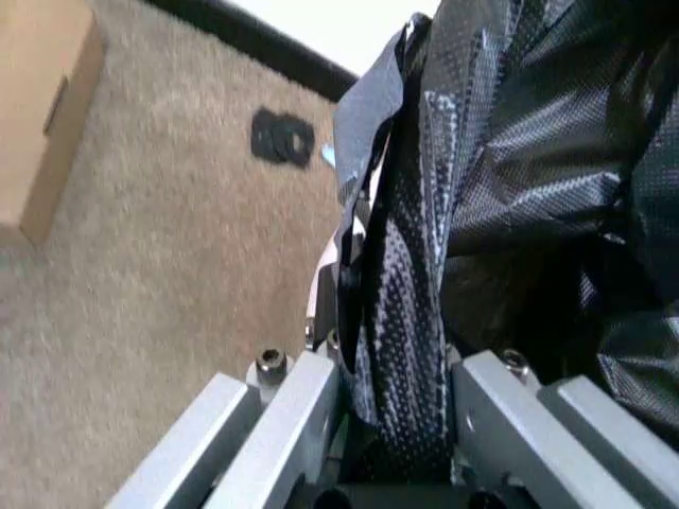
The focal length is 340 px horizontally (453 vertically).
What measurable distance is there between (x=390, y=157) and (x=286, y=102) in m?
0.431

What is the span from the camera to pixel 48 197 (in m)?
0.319

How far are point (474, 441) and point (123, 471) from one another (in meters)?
0.358

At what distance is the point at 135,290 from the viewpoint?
14.08 inches

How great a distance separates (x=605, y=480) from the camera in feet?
0.187

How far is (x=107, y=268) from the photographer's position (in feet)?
1.148

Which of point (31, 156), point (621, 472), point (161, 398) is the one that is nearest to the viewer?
point (621, 472)

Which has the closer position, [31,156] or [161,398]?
[31,156]

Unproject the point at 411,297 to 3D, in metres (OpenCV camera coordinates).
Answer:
(0.018, 0.007, 0.084)

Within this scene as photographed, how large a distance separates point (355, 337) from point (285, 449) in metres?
0.032

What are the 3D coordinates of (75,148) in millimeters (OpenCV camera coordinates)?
(-275, -86, 358)

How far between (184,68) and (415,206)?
17.28 inches

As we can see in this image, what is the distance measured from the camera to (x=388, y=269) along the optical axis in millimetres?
86

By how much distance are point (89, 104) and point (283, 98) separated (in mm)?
231

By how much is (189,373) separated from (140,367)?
0.153 feet

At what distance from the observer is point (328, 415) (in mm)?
83

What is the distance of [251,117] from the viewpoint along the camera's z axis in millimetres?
459

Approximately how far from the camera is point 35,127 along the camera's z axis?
298mm

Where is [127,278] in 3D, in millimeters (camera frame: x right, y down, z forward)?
(-219, 16, 357)

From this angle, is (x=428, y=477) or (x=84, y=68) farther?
(x=84, y=68)

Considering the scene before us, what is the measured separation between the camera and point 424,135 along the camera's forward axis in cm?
8.6

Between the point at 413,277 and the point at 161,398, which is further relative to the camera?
the point at 161,398

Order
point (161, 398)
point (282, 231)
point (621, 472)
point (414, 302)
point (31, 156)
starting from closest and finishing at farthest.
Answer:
1. point (621, 472)
2. point (414, 302)
3. point (31, 156)
4. point (161, 398)
5. point (282, 231)
